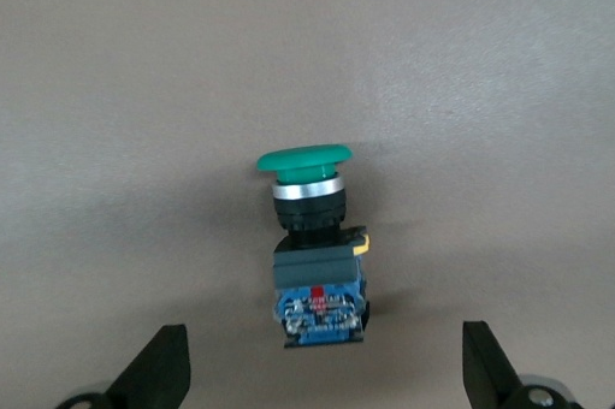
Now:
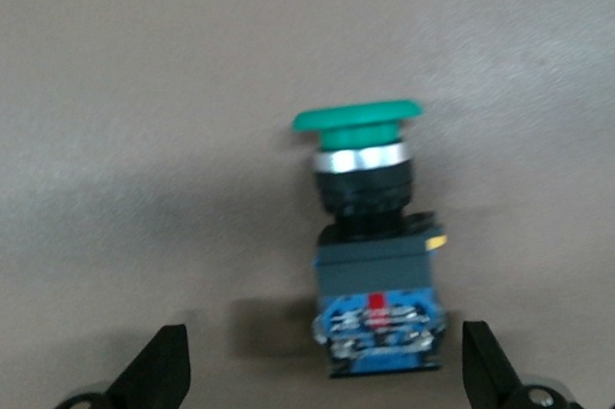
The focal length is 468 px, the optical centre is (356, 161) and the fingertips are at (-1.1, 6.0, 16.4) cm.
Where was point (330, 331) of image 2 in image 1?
[284, 314]
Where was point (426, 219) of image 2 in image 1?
[357, 232]
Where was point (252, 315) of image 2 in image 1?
[228, 302]
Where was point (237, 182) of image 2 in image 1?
[220, 202]
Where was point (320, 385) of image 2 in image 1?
[278, 352]
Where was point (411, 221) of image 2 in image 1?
[344, 234]
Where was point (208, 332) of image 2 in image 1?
[196, 316]
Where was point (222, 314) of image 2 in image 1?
[207, 303]
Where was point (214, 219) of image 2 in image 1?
[202, 231]
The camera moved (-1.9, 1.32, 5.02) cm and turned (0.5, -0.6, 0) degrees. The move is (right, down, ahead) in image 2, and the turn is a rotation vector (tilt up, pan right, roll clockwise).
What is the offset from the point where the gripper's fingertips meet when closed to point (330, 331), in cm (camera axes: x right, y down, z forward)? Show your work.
Match in image 1: (284, 314)
Lens distortion: small
Corrected for the turn = (284, 314) rotated by (-0.5, 0.6, 0) degrees = (289, 318)
Shift in x = 289 - 330 = -41 px
Pixels from centre = 289 - 356 = -67 px
Depth = (focal length * move right - pixels from centre * move ahead) / shift = (468 * (-1.9) - (-67) * 5.02) / (-41) = (-889.2 - (-336.34)) / (-41) = -552.86 / (-41) = 13.5 cm
Right of the camera = (x - centre x) * depth / focal length = (330 - 356) * 13.5 / 468 = -0.8 cm
Down from the camera = (y - centre y) * depth / focal length = (331 - 161) * 13.5 / 468 = 4.9 cm
Offset = (right, down, depth) - fingertips = (-0.8, 4.9, 13.5) - (-1.1, 6.0, 16.4) = (0.3, -1.1, -2.9) cm
Between the fingers? maybe
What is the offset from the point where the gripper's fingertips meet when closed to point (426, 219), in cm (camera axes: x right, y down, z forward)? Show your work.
Match in image 1: (357, 232)
Lens distortion: small
Corrected for the turn = (357, 232) rotated by (-0.5, 0.6, 0) degrees = (362, 236)
Shift in x = 362 - 426 = -64 px
Pixels from centre = 362 - 356 = 6 px
Depth = (focal length * move right - pixels from centre * move ahead) / shift = (468 * (-1.9) - 6 * 5.02) / (-64) = (-889.2 - 30.12) / (-64) = -919.32 / (-64) = 14.4 cm
Right of the camera = (x - centre x) * depth / focal length = (426 - 356) * 14.4 / 468 = 2.2 cm
Down from the camera = (y - centre y) * depth / focal length = (219 - 161) * 14.4 / 468 = 1.8 cm
Offset = (right, down, depth) - fingertips = (2.2, 1.8, 14.4) - (-1.1, 6.0, 16.4) = (3.3, -4.2, -2.0) cm
Between the fingers? no
